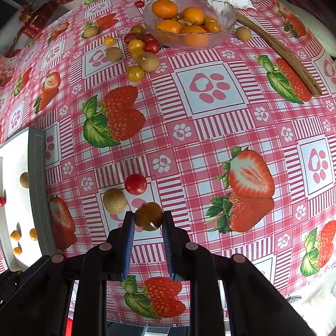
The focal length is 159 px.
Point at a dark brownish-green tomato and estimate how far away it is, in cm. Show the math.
Position in the image: (148, 216)
Opposite edges: (148, 202), (148, 231)
Span in the image = 231 − 202 = 29 px
Physical span ≈ 2.2 cm
Depth = focal length × physical span / span in the image = 159 × 2.2 / 29 = 12.1 cm
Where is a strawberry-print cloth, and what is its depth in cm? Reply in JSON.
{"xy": [210, 88], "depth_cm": 15.1}
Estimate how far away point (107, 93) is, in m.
0.19
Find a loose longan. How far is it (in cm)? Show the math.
Position in the image: (114, 200)
Opposite edges: (108, 189), (120, 212)
Span in the image = √((120 − 108)² + (212 − 189)²) = 26 px
Physical span ≈ 2.7 cm
Depth = focal length × physical span / span in the image = 159 × 2.7 / 26 = 16.5 cm
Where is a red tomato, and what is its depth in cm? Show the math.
Position in the image: (135, 184)
Opposite edges: (124, 185), (147, 184)
Span in the image = √((147 − 124)² + (185 − 184)²) = 23 px
Physical span ≈ 2.3 cm
Depth = focal length × physical span / span in the image = 159 × 2.3 / 23 = 15.9 cm
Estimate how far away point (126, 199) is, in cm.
17.5
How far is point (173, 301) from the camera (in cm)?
15.6
